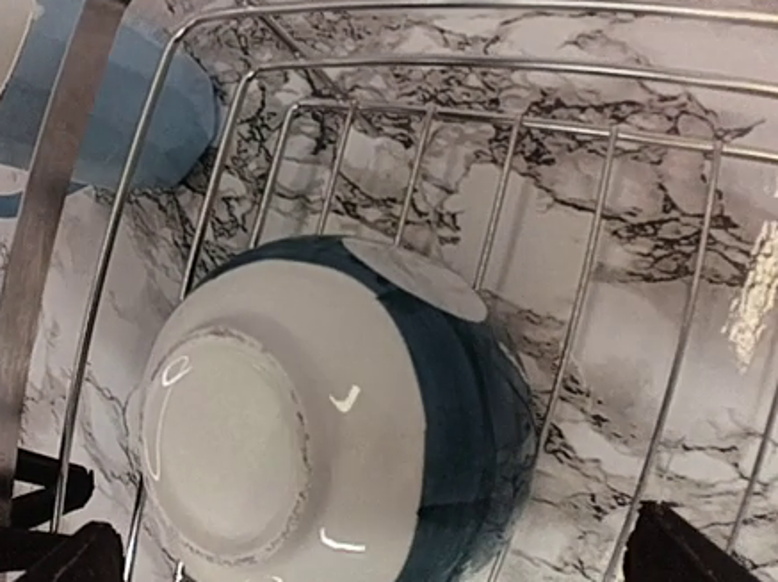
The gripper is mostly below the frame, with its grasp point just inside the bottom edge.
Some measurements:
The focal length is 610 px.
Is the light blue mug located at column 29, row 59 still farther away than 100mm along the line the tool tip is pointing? Yes
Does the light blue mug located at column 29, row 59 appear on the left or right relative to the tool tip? Left
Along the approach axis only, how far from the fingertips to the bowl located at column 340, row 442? Approximately 2.9cm
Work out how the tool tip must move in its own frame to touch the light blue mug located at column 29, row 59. Left: 11.7cm, up: 6.6cm and forward: 13.5cm
